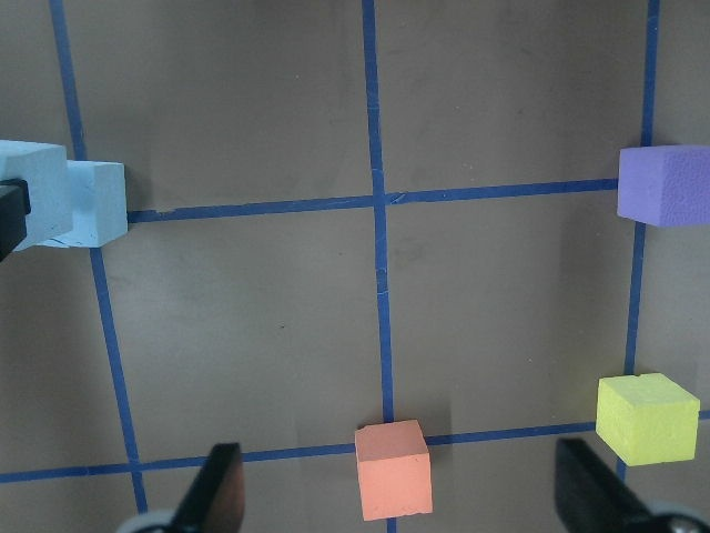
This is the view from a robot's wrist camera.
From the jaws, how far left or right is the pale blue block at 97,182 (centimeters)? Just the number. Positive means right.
-20.3

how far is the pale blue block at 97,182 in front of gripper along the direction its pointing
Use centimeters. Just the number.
22.9

